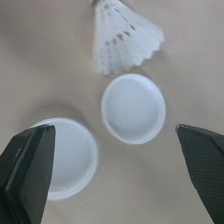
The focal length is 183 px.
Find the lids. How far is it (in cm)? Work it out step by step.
Position in the image: (134, 108)
Edges: (133, 74), (133, 144)
Span in the image = 144 - 74 = 70 px
Real span ~ 7.1 cm
Distance = focal length * real span / span in the image = 183 * 7.1 / 70 = 18.6 cm
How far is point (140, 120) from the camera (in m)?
0.187
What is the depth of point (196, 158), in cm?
8.2
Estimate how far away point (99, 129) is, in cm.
17.5
